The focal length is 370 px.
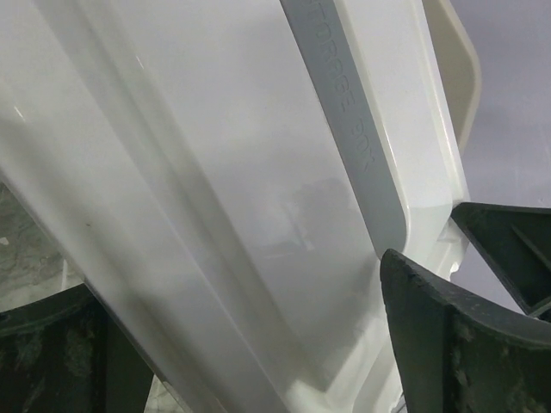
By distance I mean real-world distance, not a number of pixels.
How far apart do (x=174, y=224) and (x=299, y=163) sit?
5.8cm

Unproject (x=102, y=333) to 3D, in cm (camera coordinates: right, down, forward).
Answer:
(-4.2, 3.1, 9.1)

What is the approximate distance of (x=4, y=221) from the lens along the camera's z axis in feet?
0.747

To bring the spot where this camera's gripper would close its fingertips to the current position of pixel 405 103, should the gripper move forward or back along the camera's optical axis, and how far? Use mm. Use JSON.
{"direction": "forward", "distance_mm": 33}

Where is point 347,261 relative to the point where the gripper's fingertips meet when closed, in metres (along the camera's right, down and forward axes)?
(0.028, 0.004, 0.000)

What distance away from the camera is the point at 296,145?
0.136m

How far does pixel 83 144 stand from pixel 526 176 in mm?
497

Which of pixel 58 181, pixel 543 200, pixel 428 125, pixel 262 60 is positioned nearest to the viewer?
pixel 58 181

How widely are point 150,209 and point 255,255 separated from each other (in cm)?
4.2

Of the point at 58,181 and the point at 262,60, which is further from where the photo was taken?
the point at 262,60

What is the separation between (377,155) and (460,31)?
0.167 metres

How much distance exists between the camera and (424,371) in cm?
9.5

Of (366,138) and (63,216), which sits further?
(366,138)

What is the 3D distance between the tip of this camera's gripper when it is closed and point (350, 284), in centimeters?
3.2

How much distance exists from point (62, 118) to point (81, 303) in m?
0.041

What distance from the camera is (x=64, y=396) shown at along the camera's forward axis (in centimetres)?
7.7

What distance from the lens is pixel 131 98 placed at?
0.092 m

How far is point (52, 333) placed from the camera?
2.87 inches

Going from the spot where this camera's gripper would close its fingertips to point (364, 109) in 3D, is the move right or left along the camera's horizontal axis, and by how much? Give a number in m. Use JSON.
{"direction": "right", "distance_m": 0.038}

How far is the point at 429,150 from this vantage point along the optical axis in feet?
0.650

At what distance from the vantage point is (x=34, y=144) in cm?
7.6

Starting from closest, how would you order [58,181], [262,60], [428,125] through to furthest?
[58,181] < [262,60] < [428,125]

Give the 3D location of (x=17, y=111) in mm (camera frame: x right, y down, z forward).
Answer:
(-50, -19, 74)

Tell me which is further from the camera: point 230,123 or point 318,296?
point 318,296

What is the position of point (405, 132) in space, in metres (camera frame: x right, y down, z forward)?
(0.066, -0.037, 0.183)

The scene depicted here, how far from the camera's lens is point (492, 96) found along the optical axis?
1.446ft

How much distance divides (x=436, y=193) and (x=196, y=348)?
0.537ft
